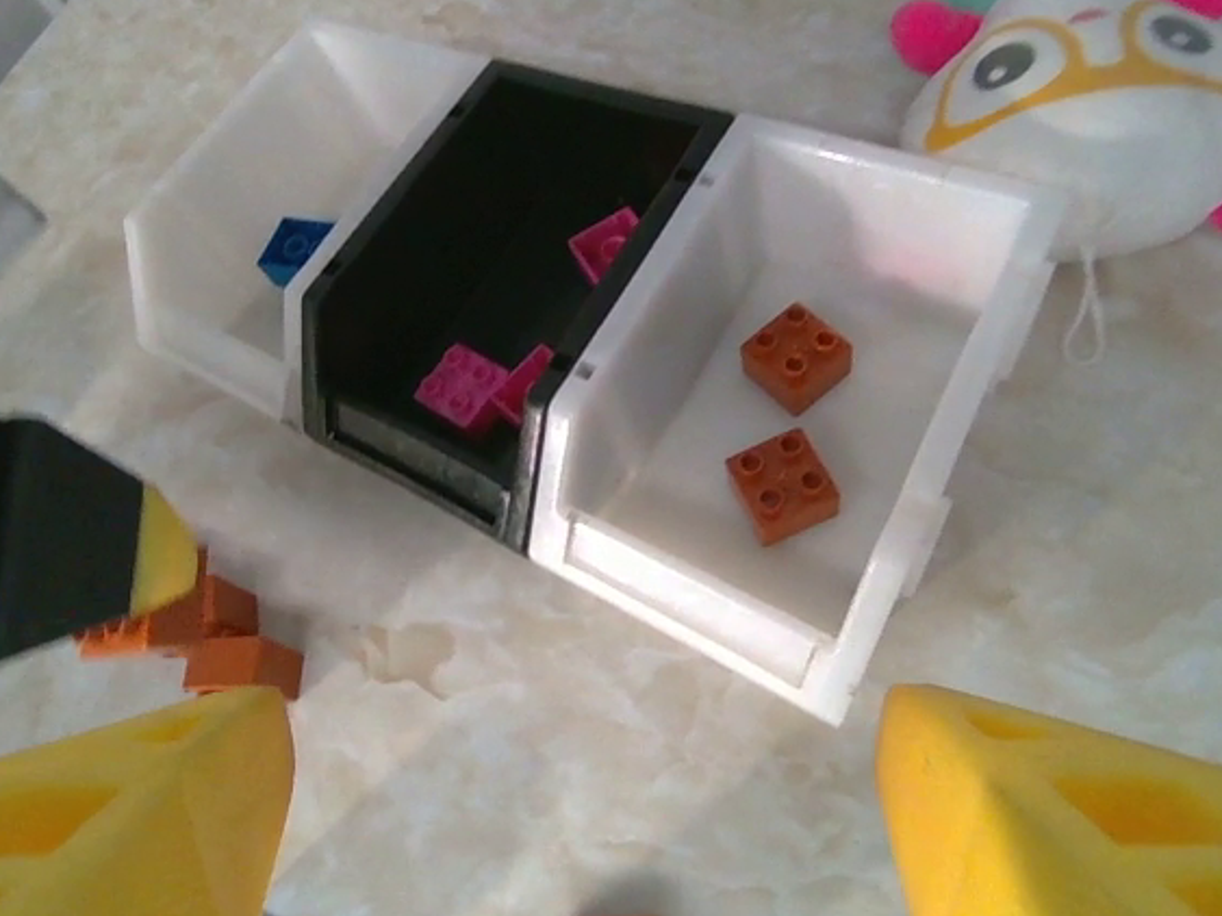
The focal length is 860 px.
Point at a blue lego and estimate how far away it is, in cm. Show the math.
Position in the image: (291, 246)
Opposite edges: (267, 276), (310, 219)
Size in the image = sqrt((310 - 267)^2 + (276 - 219)^2) = 71 px
Real size ≈ 3.7 cm
Depth = focal length * real size / size in the image = 860 * 3.7 / 71 = 44.8 cm
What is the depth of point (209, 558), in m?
0.39
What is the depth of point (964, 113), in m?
0.32
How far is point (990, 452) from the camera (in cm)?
32.1
